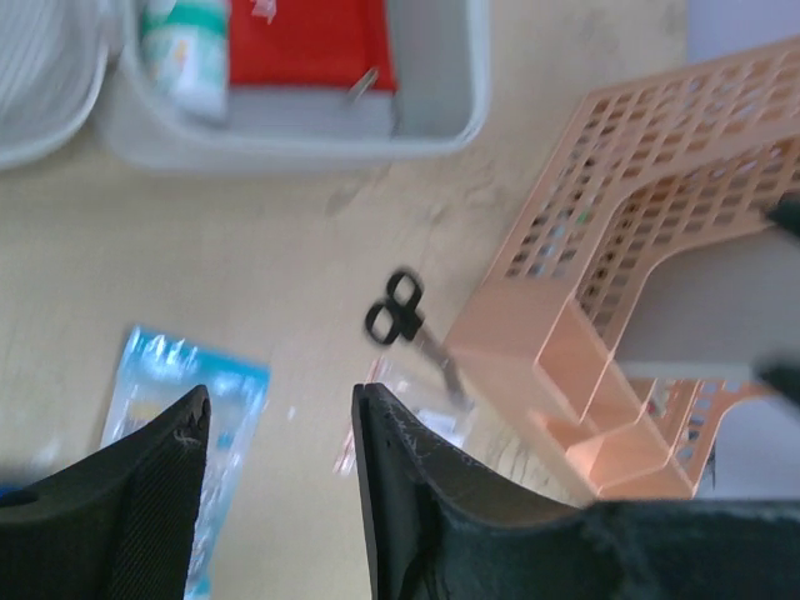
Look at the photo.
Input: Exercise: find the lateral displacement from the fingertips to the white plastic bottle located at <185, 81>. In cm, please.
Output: Left by 5.8 centimeters
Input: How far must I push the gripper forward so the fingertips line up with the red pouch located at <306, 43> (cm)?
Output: Roughly 25.5 centimeters
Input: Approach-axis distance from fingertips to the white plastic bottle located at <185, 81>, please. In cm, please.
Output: Roughly 17.3 centimeters
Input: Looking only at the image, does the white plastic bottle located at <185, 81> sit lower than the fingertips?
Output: No
